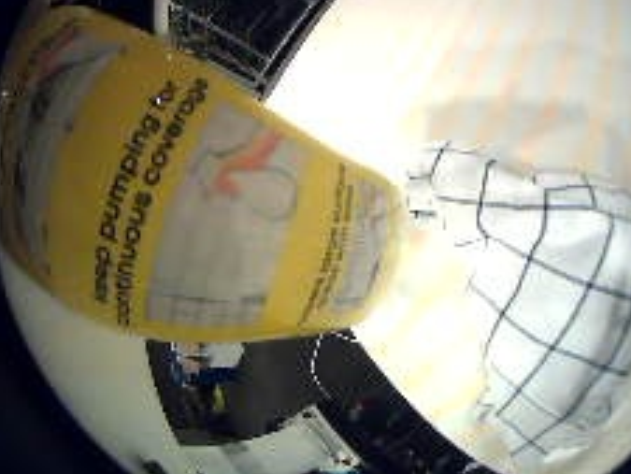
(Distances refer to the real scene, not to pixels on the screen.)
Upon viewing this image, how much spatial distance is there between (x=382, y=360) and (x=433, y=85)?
1.580 feet

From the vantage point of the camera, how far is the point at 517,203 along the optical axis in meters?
0.149

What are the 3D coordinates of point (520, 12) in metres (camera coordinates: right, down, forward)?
(0.352, -0.383, 0.101)

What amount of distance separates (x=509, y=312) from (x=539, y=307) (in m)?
0.036

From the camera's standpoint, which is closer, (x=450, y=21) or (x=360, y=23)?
(x=450, y=21)

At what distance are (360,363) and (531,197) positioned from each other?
112.0 centimetres

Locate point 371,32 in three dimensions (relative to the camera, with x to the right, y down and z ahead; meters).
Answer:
(0.137, -0.613, 0.425)

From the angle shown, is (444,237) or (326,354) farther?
(326,354)

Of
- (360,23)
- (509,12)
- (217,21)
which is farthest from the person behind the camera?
(217,21)

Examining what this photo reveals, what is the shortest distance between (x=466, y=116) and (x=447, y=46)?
19.5 cm

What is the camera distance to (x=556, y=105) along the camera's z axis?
113mm

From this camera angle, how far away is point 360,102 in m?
0.410

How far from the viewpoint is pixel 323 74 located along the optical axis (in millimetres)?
579

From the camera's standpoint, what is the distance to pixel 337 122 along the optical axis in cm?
46.3

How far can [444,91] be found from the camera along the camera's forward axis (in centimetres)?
25.0

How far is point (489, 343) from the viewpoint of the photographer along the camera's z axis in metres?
0.183

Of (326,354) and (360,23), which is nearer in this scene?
(360,23)

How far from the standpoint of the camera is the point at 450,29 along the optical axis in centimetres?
22.9

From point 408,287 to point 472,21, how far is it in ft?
1.743

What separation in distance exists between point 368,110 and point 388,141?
11.2 cm

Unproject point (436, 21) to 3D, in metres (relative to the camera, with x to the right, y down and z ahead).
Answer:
(0.252, -0.482, 0.253)

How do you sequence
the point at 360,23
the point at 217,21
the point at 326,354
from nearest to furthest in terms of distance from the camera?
1. the point at 360,23
2. the point at 326,354
3. the point at 217,21

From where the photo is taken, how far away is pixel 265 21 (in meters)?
1.965
